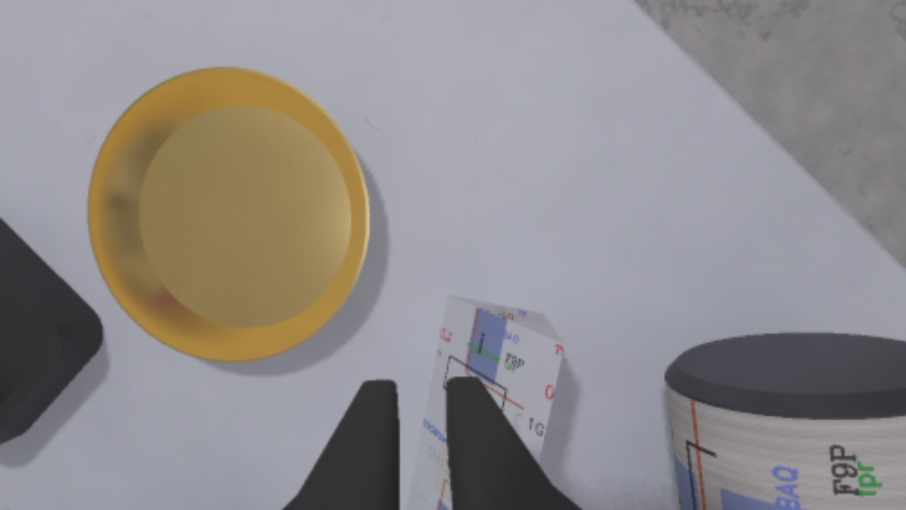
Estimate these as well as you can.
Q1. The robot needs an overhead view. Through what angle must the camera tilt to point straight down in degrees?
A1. 4°

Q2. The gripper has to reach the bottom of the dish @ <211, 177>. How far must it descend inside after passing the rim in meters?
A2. 0.015 m

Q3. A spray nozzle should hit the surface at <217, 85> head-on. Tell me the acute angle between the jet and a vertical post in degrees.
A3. 59°

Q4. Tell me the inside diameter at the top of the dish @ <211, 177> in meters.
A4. 0.103 m

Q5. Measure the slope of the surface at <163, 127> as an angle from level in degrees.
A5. 53°

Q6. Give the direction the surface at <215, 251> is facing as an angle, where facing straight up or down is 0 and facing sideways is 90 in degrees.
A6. 0°

